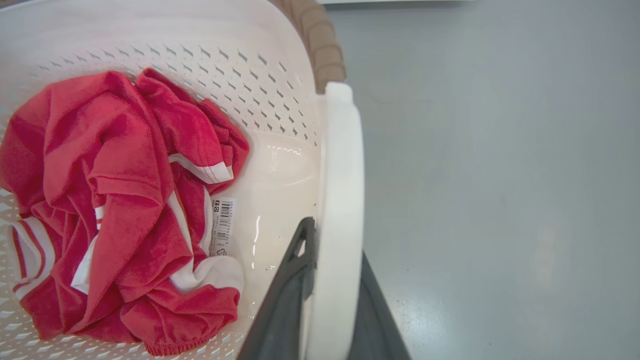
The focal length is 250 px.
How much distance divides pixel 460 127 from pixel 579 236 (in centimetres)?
13.1

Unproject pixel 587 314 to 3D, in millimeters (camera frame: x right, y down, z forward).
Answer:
(216, 108, 182)

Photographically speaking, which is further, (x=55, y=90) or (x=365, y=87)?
(x=365, y=87)

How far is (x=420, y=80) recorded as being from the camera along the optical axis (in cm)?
23.9

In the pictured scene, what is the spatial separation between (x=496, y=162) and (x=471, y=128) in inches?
1.42

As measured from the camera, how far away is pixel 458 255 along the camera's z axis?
21.1 centimetres

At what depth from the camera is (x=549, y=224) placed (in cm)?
19.8

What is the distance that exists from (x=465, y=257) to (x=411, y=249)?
0.045 m

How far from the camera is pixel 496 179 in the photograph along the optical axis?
0.212 metres

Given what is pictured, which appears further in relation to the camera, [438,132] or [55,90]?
[438,132]

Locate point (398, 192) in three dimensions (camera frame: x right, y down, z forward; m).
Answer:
(0.073, 0.012, 0.231)

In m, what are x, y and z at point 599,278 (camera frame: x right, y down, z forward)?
(0.225, 0.079, 0.184)

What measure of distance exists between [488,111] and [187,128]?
0.250 meters

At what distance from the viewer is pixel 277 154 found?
0.222 metres

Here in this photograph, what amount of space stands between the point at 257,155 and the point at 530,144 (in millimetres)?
234

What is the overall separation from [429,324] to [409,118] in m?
0.186

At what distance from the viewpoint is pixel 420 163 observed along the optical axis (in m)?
0.230

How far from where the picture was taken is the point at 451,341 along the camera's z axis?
20.2 centimetres

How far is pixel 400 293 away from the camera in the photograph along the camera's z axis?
0.712ft

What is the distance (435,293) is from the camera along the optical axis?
211mm

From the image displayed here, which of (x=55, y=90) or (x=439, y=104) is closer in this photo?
(x=55, y=90)
